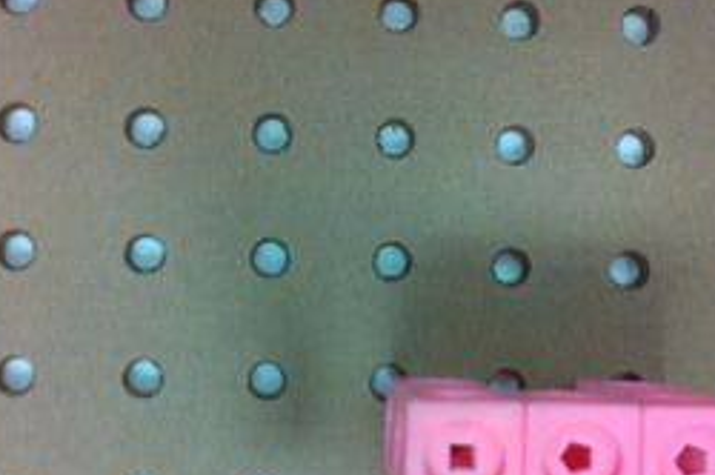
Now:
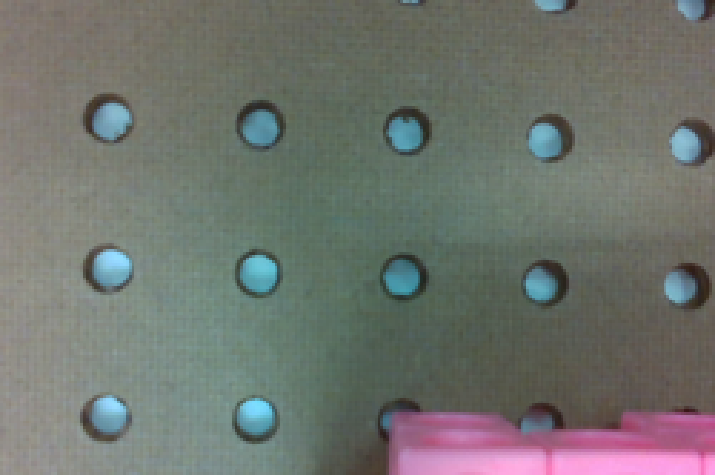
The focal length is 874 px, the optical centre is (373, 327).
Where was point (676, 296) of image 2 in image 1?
[621, 278]
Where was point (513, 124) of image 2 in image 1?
[484, 133]
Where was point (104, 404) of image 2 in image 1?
[141, 367]
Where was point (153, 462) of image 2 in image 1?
[181, 415]
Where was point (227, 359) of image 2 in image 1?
[243, 329]
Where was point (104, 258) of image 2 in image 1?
[141, 245]
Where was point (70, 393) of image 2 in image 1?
[113, 358]
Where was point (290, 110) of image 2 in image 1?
[297, 120]
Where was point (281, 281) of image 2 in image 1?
[289, 265]
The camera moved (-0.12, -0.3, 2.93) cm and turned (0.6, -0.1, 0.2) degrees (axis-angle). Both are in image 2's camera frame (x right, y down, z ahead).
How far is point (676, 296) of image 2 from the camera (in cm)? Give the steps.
Same point in image 1: (621, 278)
Lens distortion: small
Without the rotation = (621, 278) rotated by (-0.6, 0.1, -0.2) degrees = (622, 286)
Disparity in x = 622 - 676 = -54 px
Pixels from centre = 622 - 373 = 249 px
Depth = (focal length * move right - pixels from centre * move ahead) / disparity = (874 * (-0.12) - 249 * 2.93) / (-54) = (-104.88 - 729.57) / (-54) = -834.45 / (-54) = 15.5 cm
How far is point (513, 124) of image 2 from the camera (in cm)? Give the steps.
Same point in image 1: (484, 133)
Lens distortion: small
Without the rotation = (484, 133) rotated by (-0.6, 0.1, -0.2) degrees = (485, 142)
Disparity in x = 485 - 513 = -28 px
Pixels from centre = 485 - 373 = 112 px
Depth = (focal length * move right - pixels from centre * move ahead) / disparity = (874 * (-0.12) - 112 * 2.93) / (-28) = (-104.88 - 328.16) / (-28) = -433.04 / (-28) = 15.5 cm
